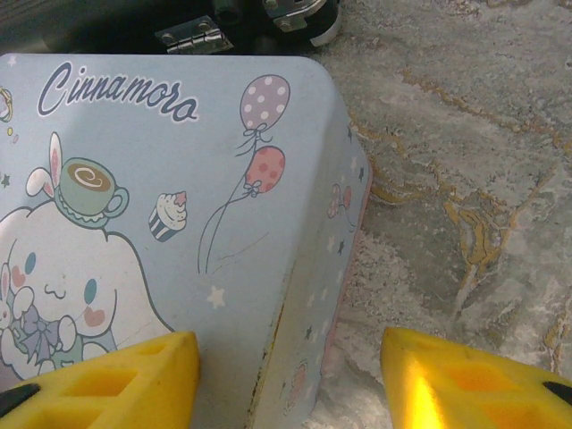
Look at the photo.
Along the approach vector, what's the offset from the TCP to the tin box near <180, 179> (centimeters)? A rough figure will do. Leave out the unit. 3
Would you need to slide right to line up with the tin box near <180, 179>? No
